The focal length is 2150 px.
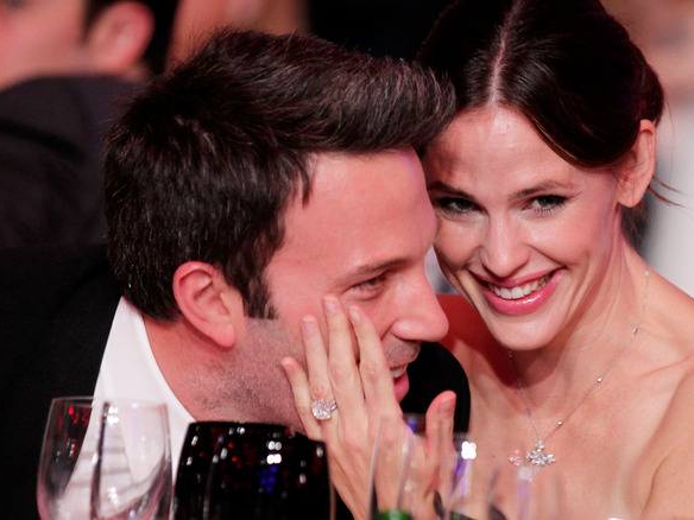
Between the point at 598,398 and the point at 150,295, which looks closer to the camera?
the point at 150,295

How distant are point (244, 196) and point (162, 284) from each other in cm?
34

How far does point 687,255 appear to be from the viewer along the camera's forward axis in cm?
900

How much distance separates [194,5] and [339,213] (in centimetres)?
589

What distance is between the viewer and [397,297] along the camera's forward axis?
398cm

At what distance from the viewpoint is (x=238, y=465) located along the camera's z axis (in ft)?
8.14

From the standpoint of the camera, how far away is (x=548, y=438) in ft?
16.4

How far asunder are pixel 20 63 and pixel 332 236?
5.80 metres

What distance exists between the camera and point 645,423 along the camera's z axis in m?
4.59

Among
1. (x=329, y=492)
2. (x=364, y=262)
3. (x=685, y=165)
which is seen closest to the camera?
(x=329, y=492)

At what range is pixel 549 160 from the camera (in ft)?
13.5

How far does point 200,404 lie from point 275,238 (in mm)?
494

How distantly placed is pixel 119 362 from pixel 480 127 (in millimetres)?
833

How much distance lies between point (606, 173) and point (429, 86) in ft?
1.47

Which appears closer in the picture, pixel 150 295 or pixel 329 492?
pixel 329 492

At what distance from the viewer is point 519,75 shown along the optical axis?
4141 mm

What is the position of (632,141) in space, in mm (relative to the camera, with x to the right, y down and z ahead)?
(581, -240, 4357)

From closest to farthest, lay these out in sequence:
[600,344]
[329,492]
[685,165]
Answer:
[329,492], [600,344], [685,165]

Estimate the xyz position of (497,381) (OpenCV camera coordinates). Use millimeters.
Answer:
(367, 297, 5230)

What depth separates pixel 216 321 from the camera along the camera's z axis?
403 centimetres

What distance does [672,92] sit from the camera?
8766 mm

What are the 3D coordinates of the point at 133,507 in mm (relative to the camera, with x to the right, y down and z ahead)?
(-270, 314, 2718)
